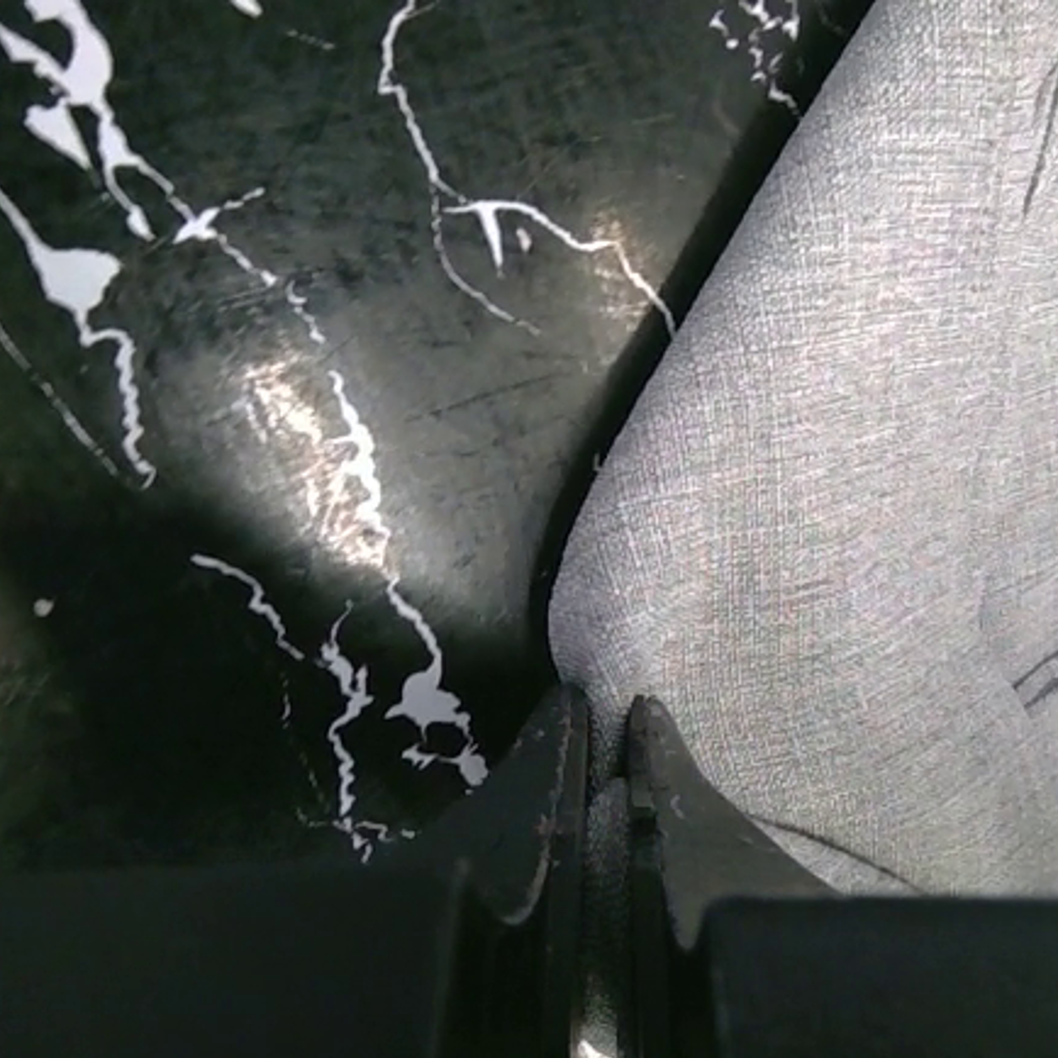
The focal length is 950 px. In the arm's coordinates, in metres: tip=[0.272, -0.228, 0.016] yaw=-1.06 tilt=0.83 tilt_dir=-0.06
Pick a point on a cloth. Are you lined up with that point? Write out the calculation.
Cloth: pixel (993, 530)
Going straight down, the gripper lands at: (618, 717)
Gap right in the picture ≈ 0.083 m
Gap up in the picture ≈ 0.025 m
Picture right, in the arm's axes = (cos(yaw), sin(yaw)) = (cos(-1.06), sin(-1.06)) = (0.489, -0.872)
Picture up, in the arm's axes = (-sin(yaw), cos(yaw)) = (0.872, 0.489)
Move = gap right × picture right + gap up × picture up = 0.083 × (0.489, -0.872) + 0.025 × (0.872, 0.489) = (0.062, -0.060) m
New position = tip + move = (0.272, -0.228) + (0.062, -0.060) = (0.334, -0.288) m
Distance to move = √(0.062² + (-0.060)²) = 0.086 m
Lined up (within 0.02 m)? 0.086 ≥ 0.02, so no
